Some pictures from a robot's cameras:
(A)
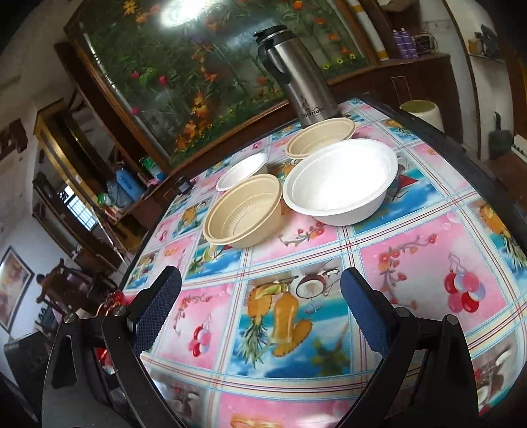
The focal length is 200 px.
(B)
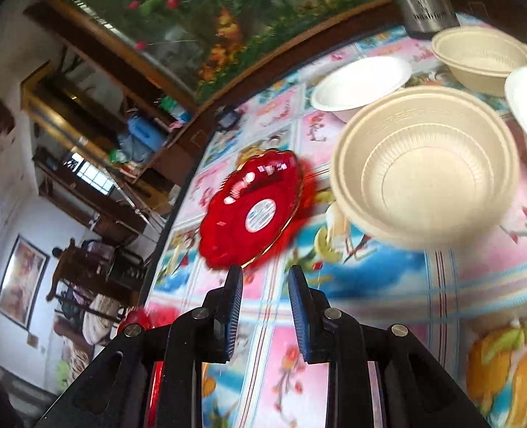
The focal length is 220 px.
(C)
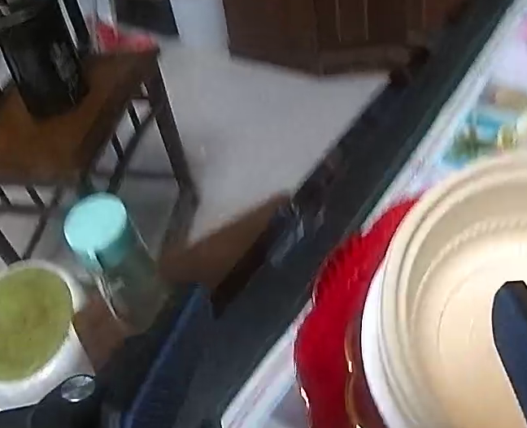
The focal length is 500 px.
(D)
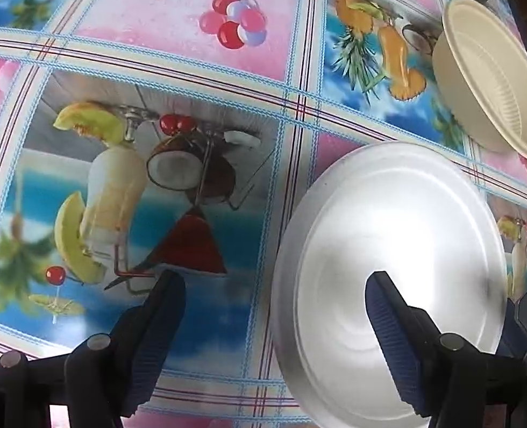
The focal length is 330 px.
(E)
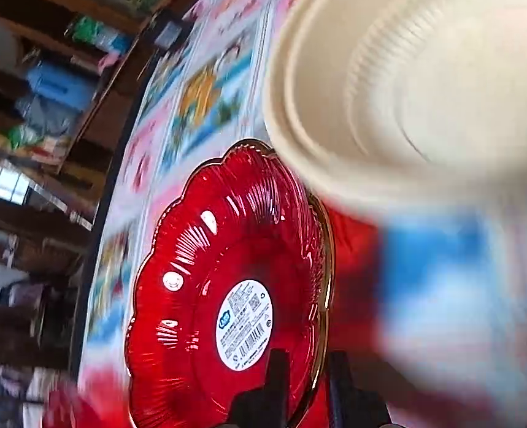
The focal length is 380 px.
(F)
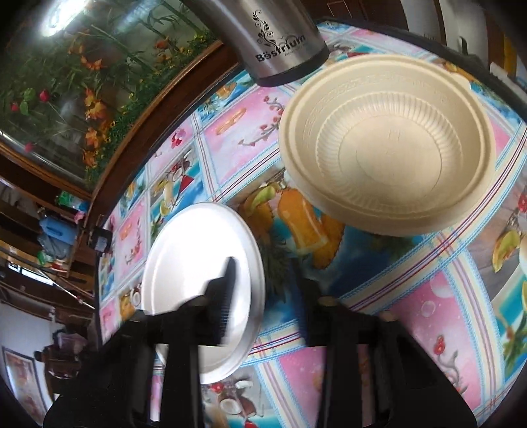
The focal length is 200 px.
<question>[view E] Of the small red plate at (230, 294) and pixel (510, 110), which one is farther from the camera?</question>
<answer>The farther one is the small red plate at (230, 294).</answer>
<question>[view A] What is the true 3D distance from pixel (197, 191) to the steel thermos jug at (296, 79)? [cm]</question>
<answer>Just about 47.0 centimetres.</answer>
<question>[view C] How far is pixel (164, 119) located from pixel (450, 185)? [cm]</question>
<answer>About 105.8 centimetres.</answer>
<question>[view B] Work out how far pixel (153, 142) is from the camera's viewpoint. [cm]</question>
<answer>About 151.5 centimetres from the camera.</answer>
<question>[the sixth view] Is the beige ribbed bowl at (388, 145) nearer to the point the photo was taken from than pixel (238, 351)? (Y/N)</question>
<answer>N</answer>
